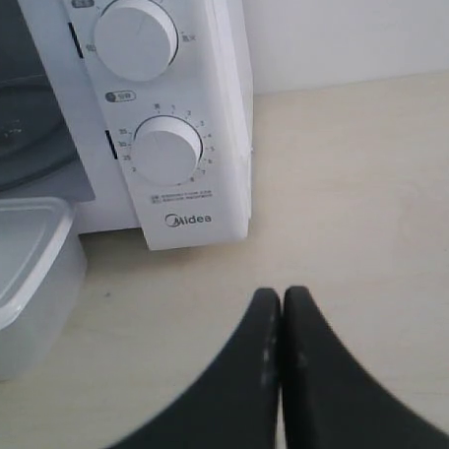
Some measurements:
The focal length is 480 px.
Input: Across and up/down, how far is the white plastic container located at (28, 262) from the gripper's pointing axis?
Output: Left by 0.173 metres and down by 0.091 metres.
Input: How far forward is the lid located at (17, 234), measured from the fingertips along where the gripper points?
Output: 0.230 metres.
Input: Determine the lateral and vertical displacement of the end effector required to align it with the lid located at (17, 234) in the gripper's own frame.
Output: Left by 0.194 metres and down by 0.084 metres.
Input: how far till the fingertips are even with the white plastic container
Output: 0.200 metres.
